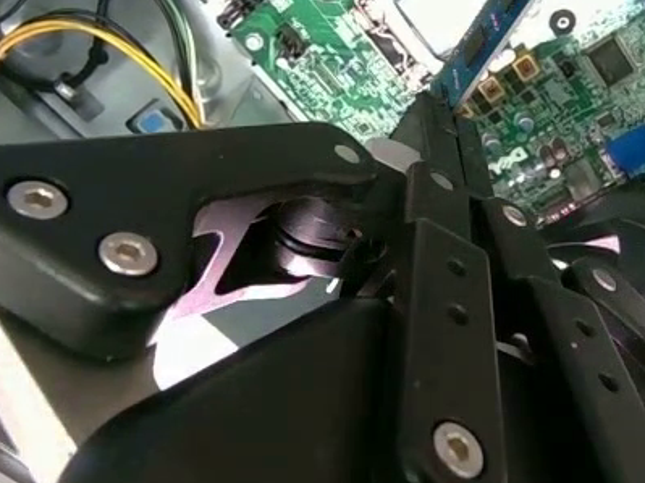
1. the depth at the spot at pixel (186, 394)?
The spot at pixel (186, 394) sits about 68 mm away.
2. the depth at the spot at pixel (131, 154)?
The spot at pixel (131, 154) sits about 90 mm away.
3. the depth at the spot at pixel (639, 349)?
The spot at pixel (639, 349) sits about 101 mm away.
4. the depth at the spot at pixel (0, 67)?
The spot at pixel (0, 67) sits about 323 mm away.
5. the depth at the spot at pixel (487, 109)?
The spot at pixel (487, 109) sits about 299 mm away.
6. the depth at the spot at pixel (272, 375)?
The spot at pixel (272, 375) sits about 73 mm away.
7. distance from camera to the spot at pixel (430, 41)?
The spot at pixel (430, 41) sits about 277 mm away.
